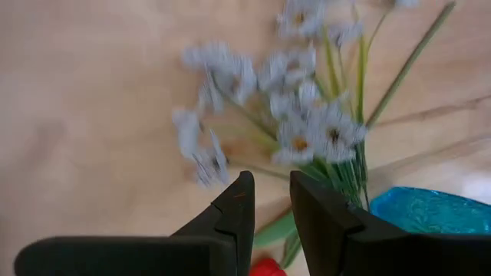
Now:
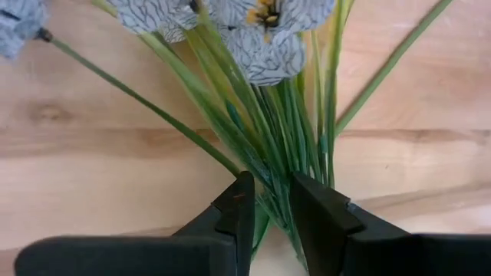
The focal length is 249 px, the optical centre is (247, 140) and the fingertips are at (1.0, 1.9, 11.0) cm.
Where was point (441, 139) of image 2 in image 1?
[441, 114]
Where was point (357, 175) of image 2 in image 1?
[383, 150]
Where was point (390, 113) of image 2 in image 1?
[403, 106]
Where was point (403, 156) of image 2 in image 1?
[413, 131]
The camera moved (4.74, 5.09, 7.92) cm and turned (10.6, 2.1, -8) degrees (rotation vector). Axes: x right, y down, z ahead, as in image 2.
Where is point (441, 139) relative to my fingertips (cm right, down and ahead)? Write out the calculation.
Match in image 1: (441, 114)
Lens distortion: small
Corrected for the turn = (441, 114) rotated by (-10.6, -2.1, 8) degrees = (427, 186)
Disparity in y = 186 − 139 = 47 px
Pixels from centre = 186 − 140 = 46 px
Depth = (focal length × move down − pixels from centre × move ahead) ÷ disparity = (249 × 5.09 − 46 × 7.92) ÷ 47 = (1267.41 − 364.32) ÷ 47 = 903.09 ÷ 47 = 19.2 cm
Right of the camera ≈ 15.1 cm
Down from the camera ≈ -0.1 cm
From the fingertips = (right, down, depth) − fingertips = (15.1, -0.1, 19.2) − (1.0, 1.9, 11.0) = (14.1, -2.0, 8.2) cm
Would the fingertips close on that exact spot? no
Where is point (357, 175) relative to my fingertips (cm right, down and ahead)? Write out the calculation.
Match in image 1: (383, 150)
Lens distortion: small
Corrected for the turn = (383, 150) rotated by (-10.6, -2.1, 8) degrees = (370, 215)
Disparity in y = 215 − 175 = 40 px
Pixels from centre = 215 − 140 = 75 px
Depth = (focal length × move down − pixels from centre × move ahead) ÷ disparity = (249 × 5.09 − 75 × 7.92) ÷ 40 = (1267.41 − 594) ÷ 40 = 673.41 ÷ 40 = 16.8 cm
Right of the camera = (x − centre x) × depth ÷ focal length = (357 − 247) × 16.8 ÷ 249 = 7.4 cm
Down from the camera = (y − centre y) × depth ÷ focal length = (175 − 140) × 16.8 ÷ 249 = 2.4 cm
From the fingertips = (right, down, depth) − fingertips = (7.4, 2.4, 16.8) − (1.0, 1.9, 11.0) = (6.4, 0.5, 5.8) cm
Would the fingertips close on that exact spot? no
